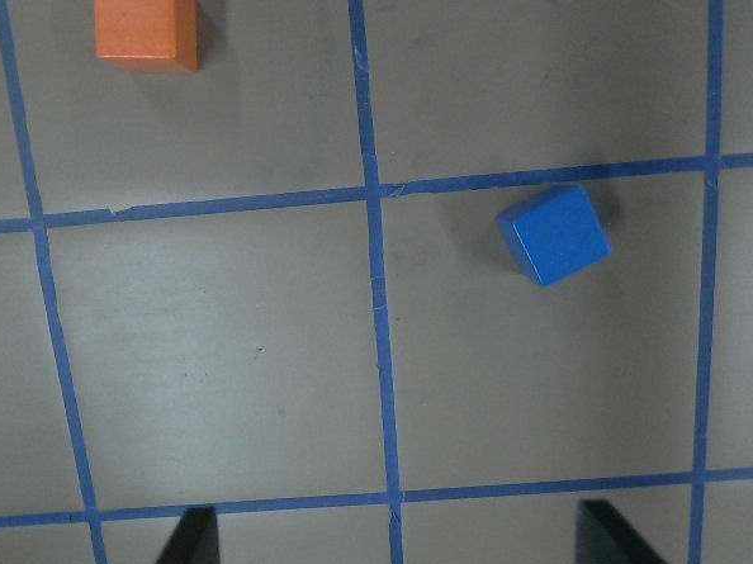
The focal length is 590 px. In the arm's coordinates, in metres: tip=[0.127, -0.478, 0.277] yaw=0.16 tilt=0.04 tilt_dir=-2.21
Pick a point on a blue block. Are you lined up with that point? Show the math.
Blue block: pixel (554, 235)
Where the gripper would land: (378, 329)
Error right in the picture ≈ 0.110 m
Error up in the picture ≈ 0.068 m
Picture right, in the arm's axes = (cos(yaw), sin(yaw)) = (cos(0.16), sin(0.16)) = (0.987, 0.159)
Picture up, in the arm's axes = (-sin(yaw), cos(yaw)) = (-0.159, 0.987)
Move = error right · picture right + error up · picture up = 0.110 · (0.987, 0.159) + 0.068 · (-0.159, 0.987) = (0.098, 0.085) m
Target = tip + move = (0.127, -0.478) + (0.098, 0.085) = (0.225, -0.393) m
Distance to move = √(0.098² + 0.085²) = 0.130 m
Lined up (within 0.02 m)? 0.130 ≥ 0.02, so no
